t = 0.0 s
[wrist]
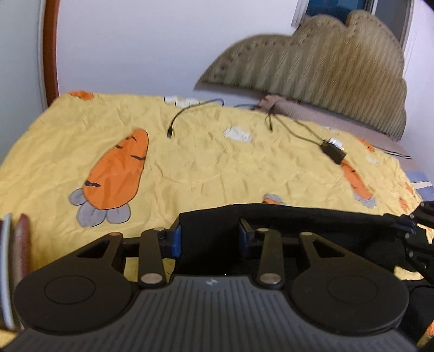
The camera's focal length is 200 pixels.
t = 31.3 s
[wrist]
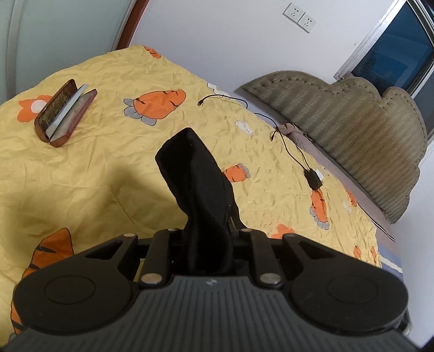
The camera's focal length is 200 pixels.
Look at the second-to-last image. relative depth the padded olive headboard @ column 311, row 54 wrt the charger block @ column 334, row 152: 29.8 cm.
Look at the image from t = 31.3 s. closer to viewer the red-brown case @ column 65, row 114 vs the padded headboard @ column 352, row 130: The red-brown case.
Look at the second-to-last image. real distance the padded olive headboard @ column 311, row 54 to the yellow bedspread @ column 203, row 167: 93.1 cm.
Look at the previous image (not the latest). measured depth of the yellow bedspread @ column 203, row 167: 36.5 cm.
